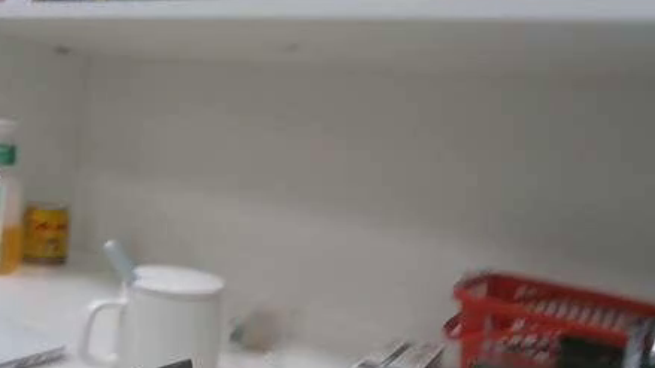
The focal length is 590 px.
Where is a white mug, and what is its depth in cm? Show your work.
Position in the image: (169, 312)
Endpoints: (88, 309), (221, 342)
Apparent size = sqrt((221 - 88)**2 + (342 - 309)**2) = 137 px
Physical size ~ 11.2 cm
Depth = focal length * physical size / apparent size = 590 * 11.2 / 137 = 48.2 cm
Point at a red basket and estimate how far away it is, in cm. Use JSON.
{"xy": [511, 324], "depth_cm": 47.8}
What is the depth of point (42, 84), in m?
0.910
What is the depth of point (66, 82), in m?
0.947
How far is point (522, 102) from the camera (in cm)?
63.2
